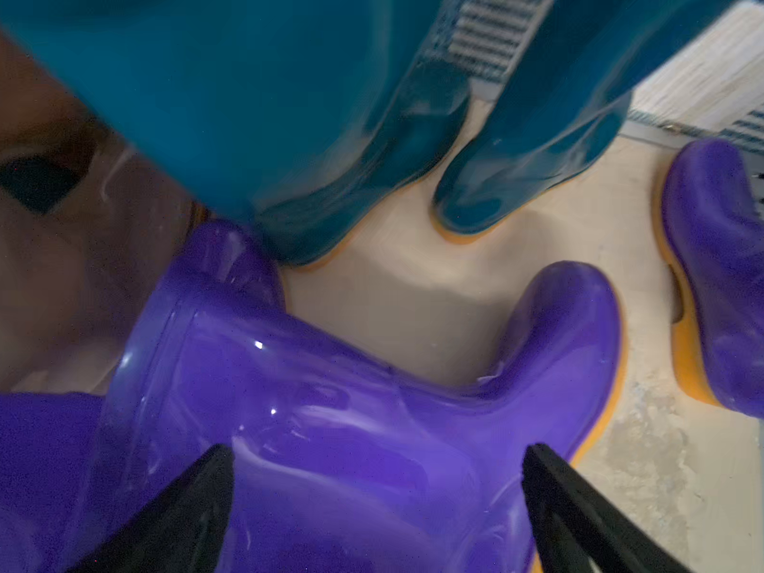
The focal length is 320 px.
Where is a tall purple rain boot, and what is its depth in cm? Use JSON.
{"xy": [758, 329], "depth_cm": 23.8}
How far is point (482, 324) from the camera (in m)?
0.298
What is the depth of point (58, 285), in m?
0.156
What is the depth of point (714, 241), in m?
0.278
